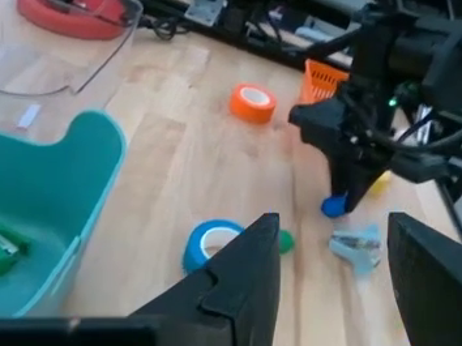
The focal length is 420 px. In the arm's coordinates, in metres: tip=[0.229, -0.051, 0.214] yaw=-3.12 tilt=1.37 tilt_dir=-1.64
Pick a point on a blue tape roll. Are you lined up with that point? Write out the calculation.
Blue tape roll: pixel (215, 233)
Spot straight below the gripper: below the picture
Gap right in the picture ≈ -0.002 m
Gap up in the picture ≈ 0.187 m
Picture right, in the arm's axes = (cos(yaw), sin(yaw)) = (cos(-3.12), sin(-3.12)) = (-1.000, -0.022)
Picture up, in the arm's axes = (-sin(yaw), cos(yaw)) = (0.022, -1.000)
Move = gap right × picture right + gap up × picture up = -0.002 × (-1.000, -0.022) + 0.187 × (0.022, -1.000) = (0.006, -0.187) m
Target = tip + move = (0.229, -0.051) + (0.006, -0.187) = (0.235, -0.238) m
Distance to move = √(0.006² + (-0.187)²) = 0.187 m
Lined up (within 0.02 m)? 0.187 ≥ 0.02, so no
